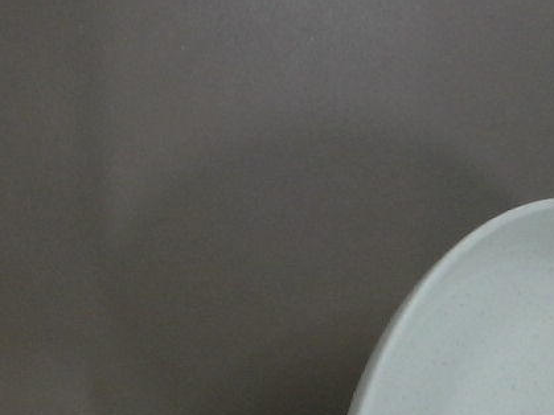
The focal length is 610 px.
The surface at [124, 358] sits twenty-three centimetres from the camera.
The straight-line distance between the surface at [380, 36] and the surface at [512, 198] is ten centimetres.
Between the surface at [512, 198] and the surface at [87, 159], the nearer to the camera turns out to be the surface at [87, 159].
